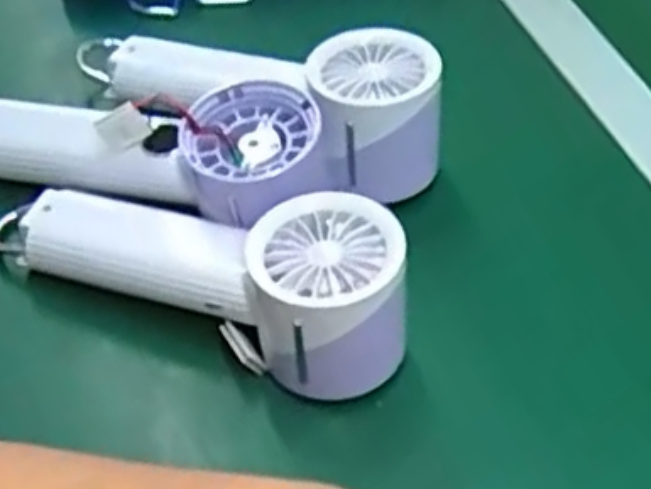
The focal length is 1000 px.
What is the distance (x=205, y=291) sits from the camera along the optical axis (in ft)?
1.363

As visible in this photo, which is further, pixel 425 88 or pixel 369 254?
pixel 425 88

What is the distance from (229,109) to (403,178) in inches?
3.57

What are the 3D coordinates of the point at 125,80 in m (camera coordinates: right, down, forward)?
(-0.106, -0.087, 0.527)

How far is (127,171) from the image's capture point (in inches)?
17.99

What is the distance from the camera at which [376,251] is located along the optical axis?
1.306 feet

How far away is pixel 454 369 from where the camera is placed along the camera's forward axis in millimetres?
456

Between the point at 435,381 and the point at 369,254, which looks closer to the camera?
the point at 369,254

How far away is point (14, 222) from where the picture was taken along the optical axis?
0.465 meters

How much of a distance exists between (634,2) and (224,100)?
0.534m

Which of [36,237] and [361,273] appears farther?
[36,237]

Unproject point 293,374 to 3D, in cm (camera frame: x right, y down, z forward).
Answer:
(-1.3, 5.3, 40.6)

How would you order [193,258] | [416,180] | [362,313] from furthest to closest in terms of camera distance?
1. [416,180]
2. [193,258]
3. [362,313]

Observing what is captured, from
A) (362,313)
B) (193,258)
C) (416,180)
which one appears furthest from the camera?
(416,180)

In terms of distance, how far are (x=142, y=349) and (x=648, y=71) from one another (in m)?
0.633

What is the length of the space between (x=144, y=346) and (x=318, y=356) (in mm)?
89

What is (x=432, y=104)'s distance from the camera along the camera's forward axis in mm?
461

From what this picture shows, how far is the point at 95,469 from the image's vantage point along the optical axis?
322 mm

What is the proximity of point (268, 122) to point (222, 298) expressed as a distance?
87mm

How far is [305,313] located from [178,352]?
0.079 meters

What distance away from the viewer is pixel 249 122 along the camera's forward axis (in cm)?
45.2

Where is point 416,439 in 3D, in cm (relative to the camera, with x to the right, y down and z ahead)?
(4.1, 8.6, 44.7)

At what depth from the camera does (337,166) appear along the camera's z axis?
0.464 m
